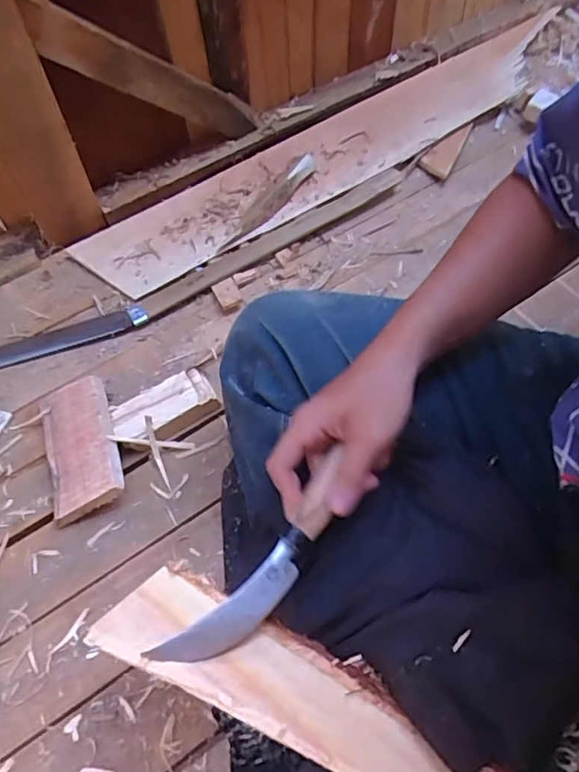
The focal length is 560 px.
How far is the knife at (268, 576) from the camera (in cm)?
37.9
